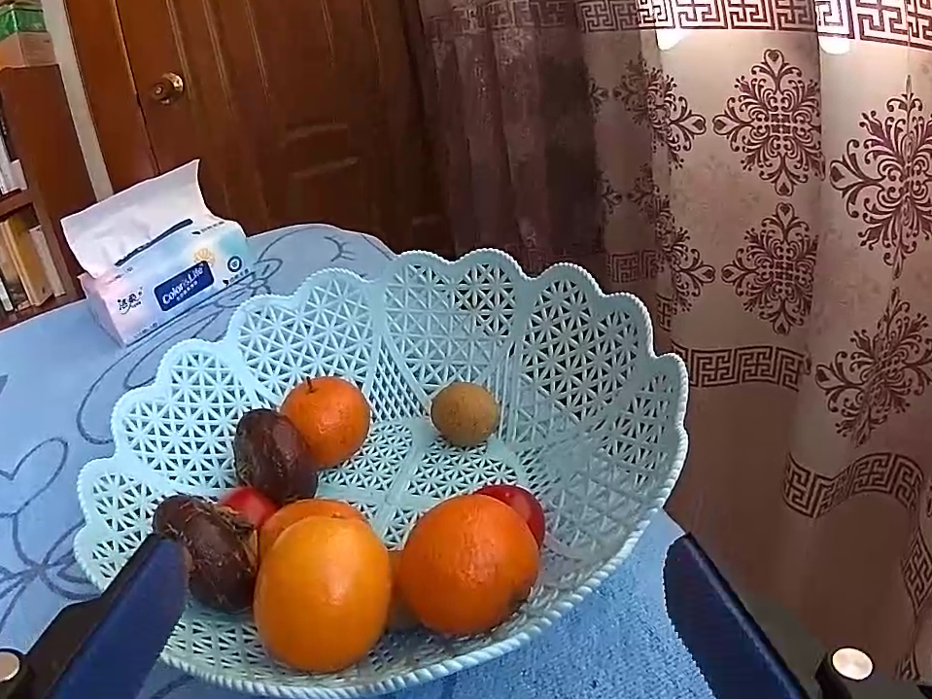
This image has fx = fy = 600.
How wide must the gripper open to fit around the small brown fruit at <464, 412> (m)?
0.028 meters or so.
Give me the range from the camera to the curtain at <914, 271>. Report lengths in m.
0.339 meters from the camera.
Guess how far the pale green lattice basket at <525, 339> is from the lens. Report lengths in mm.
262 millimeters from the camera.
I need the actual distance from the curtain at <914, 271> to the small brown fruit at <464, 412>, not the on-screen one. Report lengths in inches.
15.2 inches
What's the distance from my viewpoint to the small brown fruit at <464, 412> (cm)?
It's about 23.9 centimeters away.
